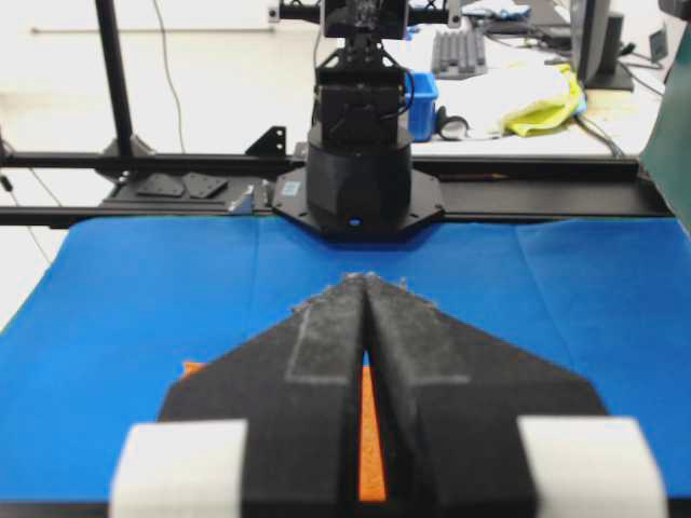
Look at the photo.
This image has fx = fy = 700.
**Question:** depth from camera for the spot at pixel x=78, y=249
Measure in inches.
**Answer:** 29.0 inches

**Question:** Relative to the camera, is the spot at pixel x=554, y=93 farther off than the spot at pixel x=403, y=244?
**Answer:** yep

**Question:** Looking at this photo, what's the depth of the spot at pixel x=461, y=251? Measure in inches.
**Answer:** 29.6 inches

**Question:** Tell me: the spot at pixel x=673, y=363 or the spot at pixel x=544, y=201, which is nearer the camera?
**Answer:** the spot at pixel x=673, y=363

